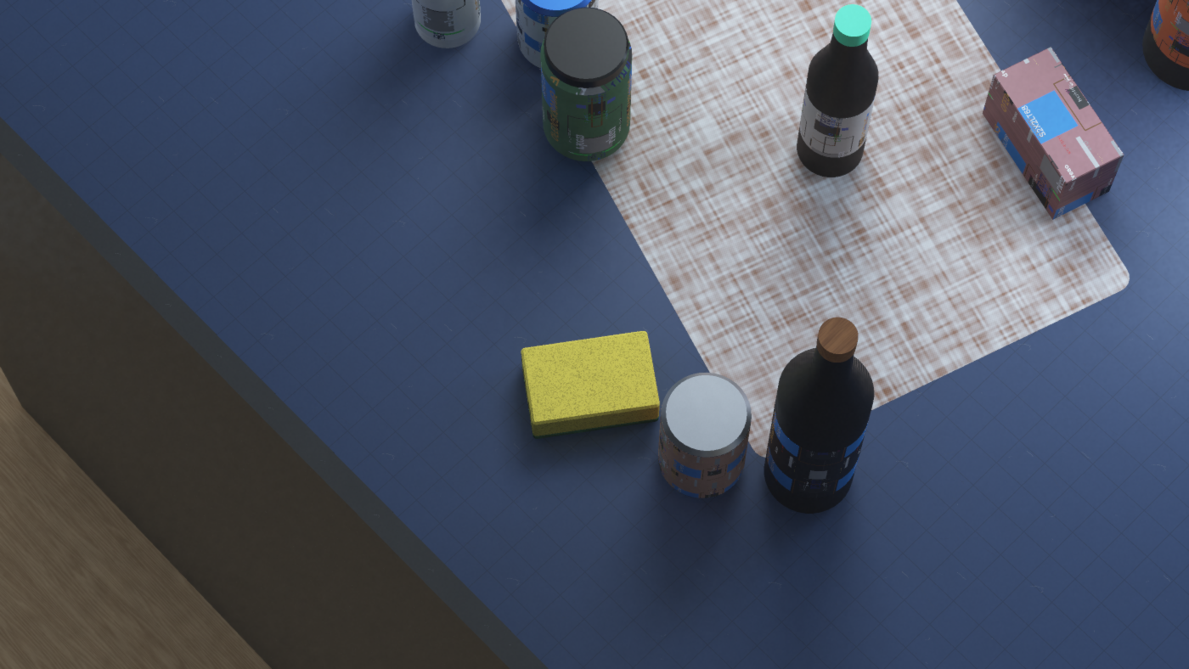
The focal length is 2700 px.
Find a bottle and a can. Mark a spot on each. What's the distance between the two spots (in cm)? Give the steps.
Bottle: pixel (839, 98), depth ≈ 226.6 cm
Can: pixel (703, 435), depth ≈ 218.9 cm
Difference across the image ≈ 30.4 cm
Depth difference = 226.6 - 218.9 = 7.7 cm
Distance = sqrt(difference across the image^2 + depth difference^2) = sqrt(30.4^2 + 7.7^2) = 31.4 cm
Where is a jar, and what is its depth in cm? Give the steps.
Location: (586, 84)
Edge pixels: (542, 84), (630, 84)
Apparent span = 630 - 542 = 88 px
Physical span ≈ 7.5 cm
Distance from the camera = focal length * physical span / apparent span = 2700 * 7.5 / 88 = 230.1 cm
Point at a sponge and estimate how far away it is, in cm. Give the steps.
Location: (590, 385)
Edge pixels: (526, 394), (654, 375)
Apparent span = sqrt((654 - 526)^2 + (394 - 375)^2) = 129 px
Physical span ≈ 10.9 cm
Distance from the camera = focal length * physical span / apparent span = 2700 * 10.9 / 129 = 228.1 cm
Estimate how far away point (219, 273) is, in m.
2.36
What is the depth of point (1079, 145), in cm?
232.9
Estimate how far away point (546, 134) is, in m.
2.40
